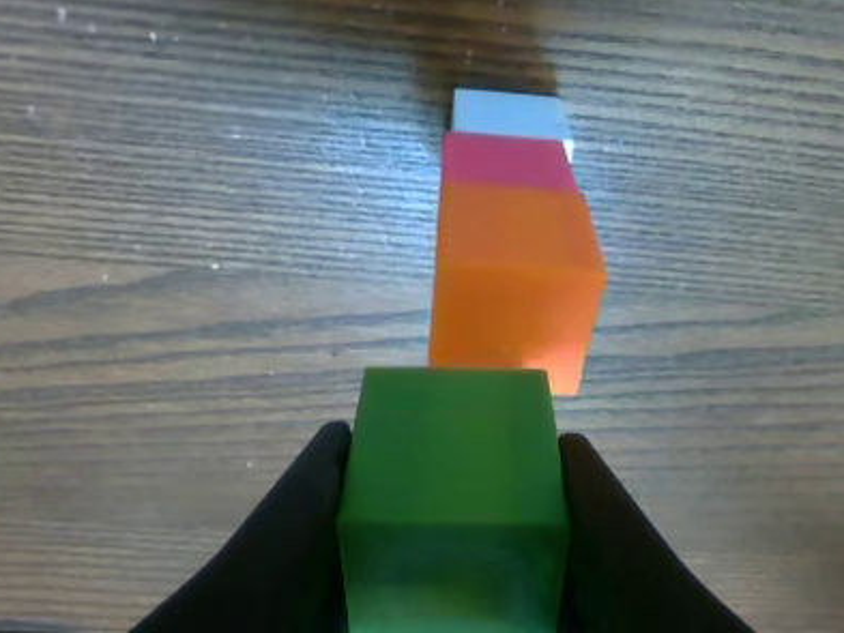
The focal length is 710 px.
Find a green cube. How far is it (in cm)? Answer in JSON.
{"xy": [456, 507], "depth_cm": 8.1}
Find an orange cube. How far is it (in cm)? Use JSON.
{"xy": [522, 267], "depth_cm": 10.6}
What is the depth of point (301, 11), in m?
0.161
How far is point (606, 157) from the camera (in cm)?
18.0
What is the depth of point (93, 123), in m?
0.175
